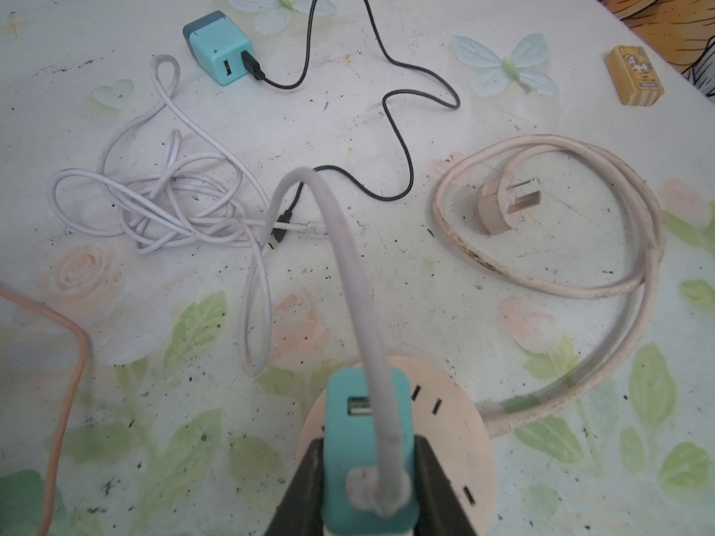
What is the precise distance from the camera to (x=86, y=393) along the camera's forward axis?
0.18 meters

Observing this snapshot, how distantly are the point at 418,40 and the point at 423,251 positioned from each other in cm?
22.5

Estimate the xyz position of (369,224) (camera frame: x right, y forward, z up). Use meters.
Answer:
(0.009, 0.231, 0.030)

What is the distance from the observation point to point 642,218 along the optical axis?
0.23m

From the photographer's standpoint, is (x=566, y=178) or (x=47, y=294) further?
(x=566, y=178)

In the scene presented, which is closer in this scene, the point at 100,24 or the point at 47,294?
the point at 47,294

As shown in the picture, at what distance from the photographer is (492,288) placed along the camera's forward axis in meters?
0.21

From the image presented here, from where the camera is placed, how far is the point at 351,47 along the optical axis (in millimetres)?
309

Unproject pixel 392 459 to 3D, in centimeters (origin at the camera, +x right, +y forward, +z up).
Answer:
(0.9, 7.3, -4.5)

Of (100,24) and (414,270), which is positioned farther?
(100,24)

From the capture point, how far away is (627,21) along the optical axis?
397 mm

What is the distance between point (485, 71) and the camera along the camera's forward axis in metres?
0.30

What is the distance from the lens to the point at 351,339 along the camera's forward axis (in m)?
0.20

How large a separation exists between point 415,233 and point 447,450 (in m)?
0.14

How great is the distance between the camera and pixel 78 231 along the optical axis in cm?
22.3

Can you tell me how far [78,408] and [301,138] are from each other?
0.23 metres

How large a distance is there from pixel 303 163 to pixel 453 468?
0.22 metres

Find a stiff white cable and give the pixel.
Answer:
(354, 278)
